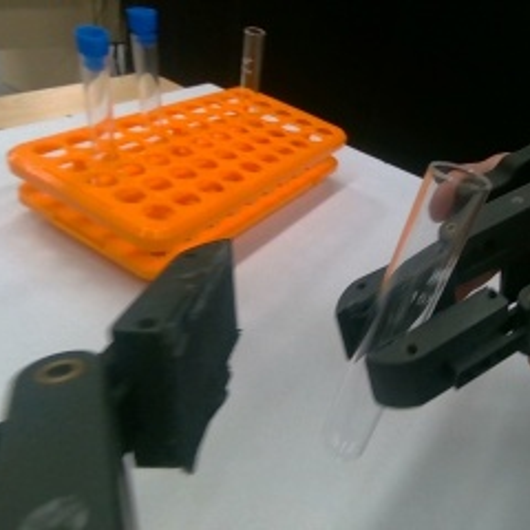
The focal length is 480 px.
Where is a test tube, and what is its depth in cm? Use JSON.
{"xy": [453, 186], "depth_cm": 10.5}
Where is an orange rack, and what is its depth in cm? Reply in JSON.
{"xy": [204, 166], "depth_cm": 33.8}
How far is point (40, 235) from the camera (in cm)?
30.5
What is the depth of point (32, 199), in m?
0.30
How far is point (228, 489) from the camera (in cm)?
20.8
